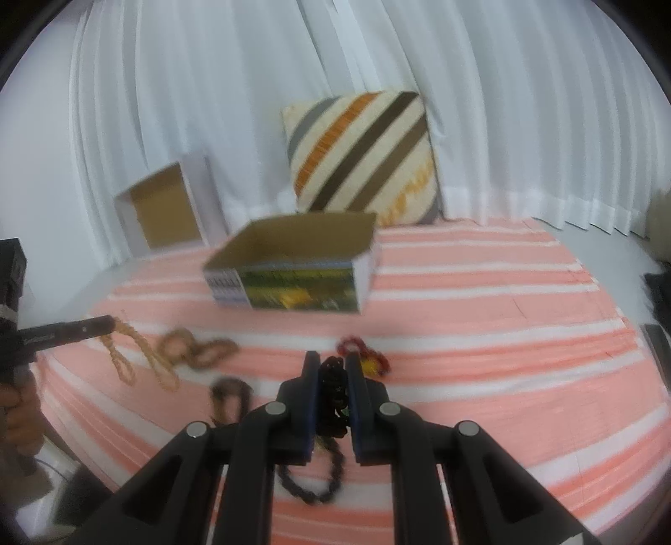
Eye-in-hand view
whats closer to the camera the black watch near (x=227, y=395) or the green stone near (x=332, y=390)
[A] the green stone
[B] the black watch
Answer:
A
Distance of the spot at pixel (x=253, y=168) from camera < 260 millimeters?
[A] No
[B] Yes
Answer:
A
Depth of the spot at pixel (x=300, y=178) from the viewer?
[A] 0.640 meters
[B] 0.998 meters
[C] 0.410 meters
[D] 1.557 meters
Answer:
A
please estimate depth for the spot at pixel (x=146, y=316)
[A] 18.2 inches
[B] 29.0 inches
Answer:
A
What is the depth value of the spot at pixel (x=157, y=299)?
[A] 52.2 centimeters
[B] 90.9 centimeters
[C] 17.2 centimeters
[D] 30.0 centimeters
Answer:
A
